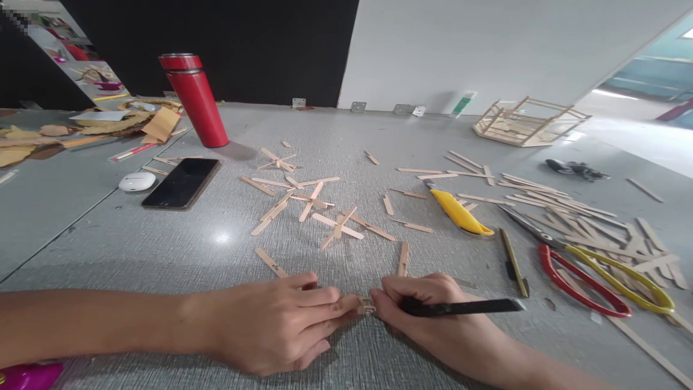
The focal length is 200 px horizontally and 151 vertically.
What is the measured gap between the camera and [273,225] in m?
0.29

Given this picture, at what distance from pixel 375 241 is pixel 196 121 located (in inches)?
18.33

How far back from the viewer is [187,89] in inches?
11.46

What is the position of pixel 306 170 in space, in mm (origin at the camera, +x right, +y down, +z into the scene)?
(-85, -69, 407)

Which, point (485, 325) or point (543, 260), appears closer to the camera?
point (485, 325)

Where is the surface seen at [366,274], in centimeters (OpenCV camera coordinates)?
(2.3, 13.4, 27.0)

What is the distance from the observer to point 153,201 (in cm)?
26.4

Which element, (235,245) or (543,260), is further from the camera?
(543,260)

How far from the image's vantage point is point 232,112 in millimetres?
576

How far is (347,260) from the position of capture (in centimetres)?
27.8

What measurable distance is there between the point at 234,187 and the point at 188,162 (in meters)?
0.13

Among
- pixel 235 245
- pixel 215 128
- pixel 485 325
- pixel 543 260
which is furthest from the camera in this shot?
pixel 215 128

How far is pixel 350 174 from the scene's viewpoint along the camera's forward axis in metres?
0.42

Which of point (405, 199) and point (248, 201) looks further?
point (405, 199)

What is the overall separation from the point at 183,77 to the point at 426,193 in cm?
52.5

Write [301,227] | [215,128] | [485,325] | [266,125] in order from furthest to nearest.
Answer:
[266,125] → [215,128] → [301,227] → [485,325]

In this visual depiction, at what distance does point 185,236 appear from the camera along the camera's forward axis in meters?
0.24

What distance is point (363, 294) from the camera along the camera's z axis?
0.25 m

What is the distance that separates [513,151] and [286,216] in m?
0.65

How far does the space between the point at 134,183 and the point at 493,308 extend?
1.627ft

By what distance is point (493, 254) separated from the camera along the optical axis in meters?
0.34

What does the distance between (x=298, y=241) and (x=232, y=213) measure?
12.5 cm

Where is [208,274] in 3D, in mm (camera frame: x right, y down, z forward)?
(-171, 133, 219)
